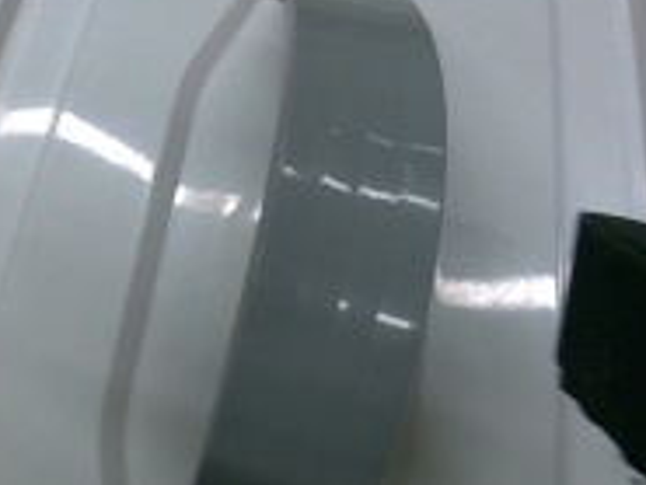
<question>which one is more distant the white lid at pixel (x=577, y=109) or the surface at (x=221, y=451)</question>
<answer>The white lid at pixel (x=577, y=109) is the more distant one.</answer>
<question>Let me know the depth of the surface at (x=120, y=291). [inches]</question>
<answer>Somewhere near 5.7 inches.</answer>
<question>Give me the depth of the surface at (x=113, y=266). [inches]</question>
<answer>Its depth is about 5.8 inches.</answer>
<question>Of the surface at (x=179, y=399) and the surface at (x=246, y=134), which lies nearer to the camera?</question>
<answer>The surface at (x=179, y=399) is nearer.</answer>
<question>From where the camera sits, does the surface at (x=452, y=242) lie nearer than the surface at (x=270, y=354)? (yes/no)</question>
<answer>no</answer>
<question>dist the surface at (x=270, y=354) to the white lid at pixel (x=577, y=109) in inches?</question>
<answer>Somewhere around 3.9 inches.</answer>
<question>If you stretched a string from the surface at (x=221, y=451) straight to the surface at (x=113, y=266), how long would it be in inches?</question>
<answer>2.3 inches</answer>
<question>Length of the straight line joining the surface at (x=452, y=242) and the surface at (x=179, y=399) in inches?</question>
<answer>Roughly 2.4 inches in a straight line.</answer>
